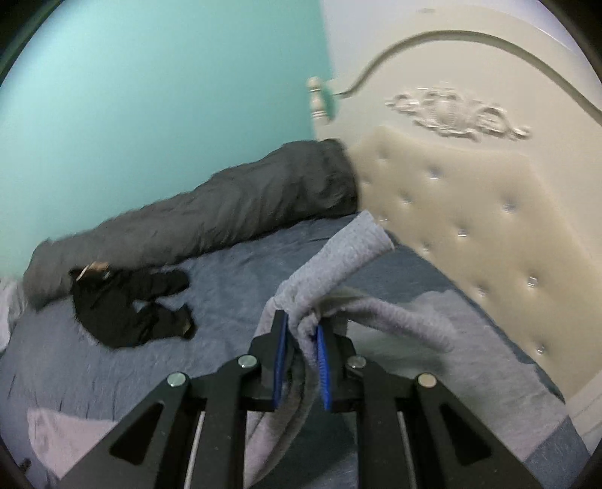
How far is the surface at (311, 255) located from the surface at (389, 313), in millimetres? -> 594mm
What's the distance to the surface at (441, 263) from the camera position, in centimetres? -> 50.0cm
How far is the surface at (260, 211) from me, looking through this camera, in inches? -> 30.6in
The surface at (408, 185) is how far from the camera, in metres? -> 0.535m
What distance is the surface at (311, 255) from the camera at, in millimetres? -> 697mm
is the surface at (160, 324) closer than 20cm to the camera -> no
